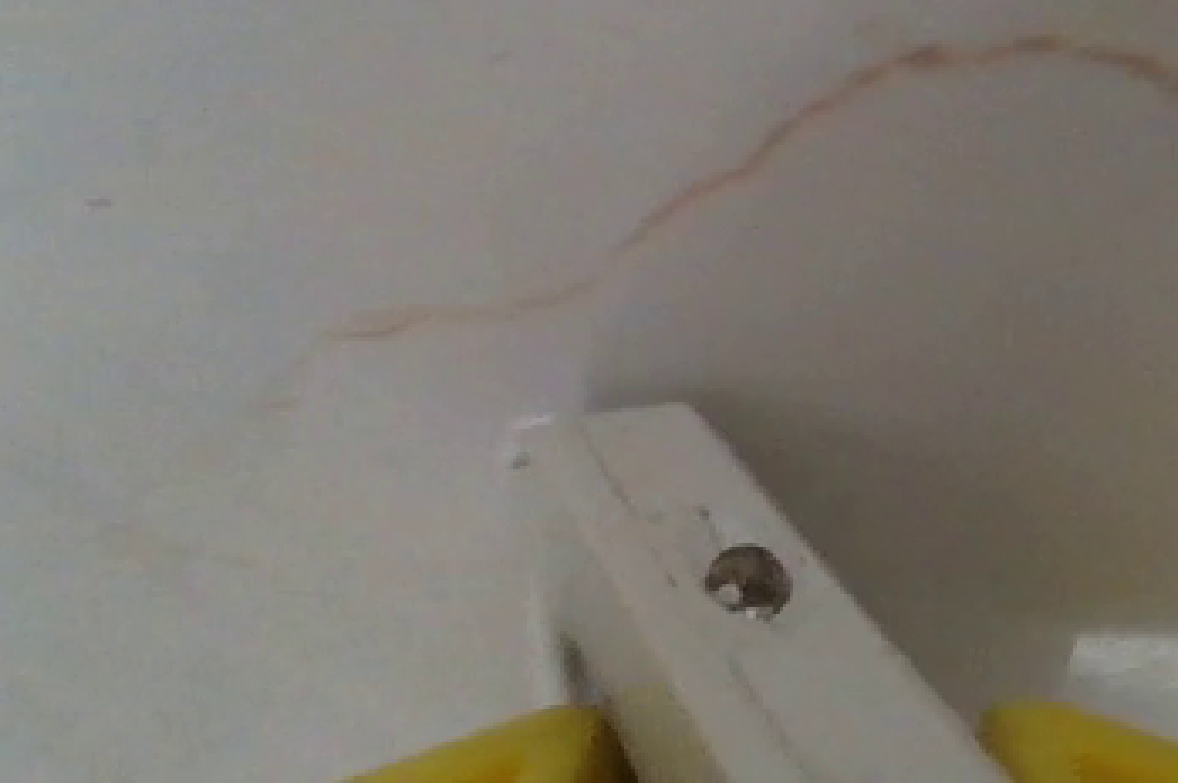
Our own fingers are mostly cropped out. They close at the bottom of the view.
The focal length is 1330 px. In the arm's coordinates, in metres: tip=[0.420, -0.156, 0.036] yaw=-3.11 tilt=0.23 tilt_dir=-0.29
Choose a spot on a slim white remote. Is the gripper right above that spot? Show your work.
Slim white remote: pixel (808, 767)
Spot straight below the gripper: (797, 768)
Gap right in the image ~ 0.005 m
Gap up in the image ~ 0.017 m
Image right, in the arm's axes = (cos(yaw), sin(yaw)) = (cos(-3.11), sin(-3.11)) = (-1.000, -0.032)
Image up, in the arm's axes = (-sin(yaw), cos(yaw)) = (0.032, -1.000)
Move = gap right * image right + gap up * image up = 0.005 * (-1.000, -0.032) + 0.017 * (0.032, -1.000) = (-0.004, -0.017) m
Target = tip + move = (0.420, -0.156) + (-0.004, -0.017) = (0.416, -0.173) m
Length of the move = sqrt((-0.004)**2 + (-0.017)**2) = 0.017 m
Lined up (within 0.02 m)? 0.017 < 0.02, so yes
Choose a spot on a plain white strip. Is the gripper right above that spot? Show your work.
Plain white strip: pixel (724, 632)
Spot straight below the gripper: (797, 768)
Gap right in the image ~ -0.002 m
Gap up in the image ~ 0.018 m
Image right, in the arm's axes = (cos(yaw), sin(yaw)) = (cos(-3.11), sin(-3.11)) = (-1.000, -0.032)
Image up, in the arm's axes = (-sin(yaw), cos(yaw)) = (0.032, -1.000)
Move = gap right * image right + gap up * image up = -0.002 * (-1.000, -0.032) + 0.018 * (0.032, -1.000) = (0.003, -0.018) m
Target = tip + move = (0.420, -0.156) + (0.003, -0.018) = (0.423, -0.174) m
Length of the move = sqrt(0.003**2 + (-0.018)**2) = 0.018 m
Lined up (within 0.02 m)? 0.018 < 0.02, so yes
